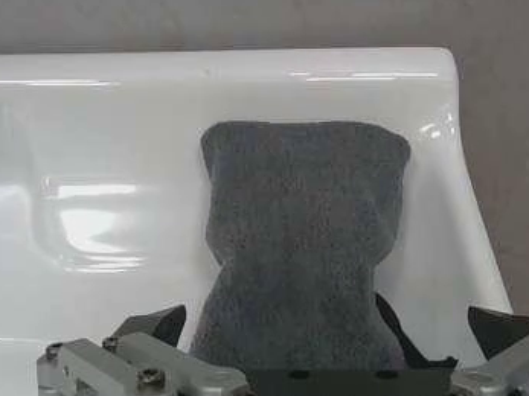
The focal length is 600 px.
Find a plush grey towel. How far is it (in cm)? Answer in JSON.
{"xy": [304, 213], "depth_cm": 25.5}
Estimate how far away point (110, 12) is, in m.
0.277
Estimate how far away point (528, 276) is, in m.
0.501
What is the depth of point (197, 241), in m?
0.297
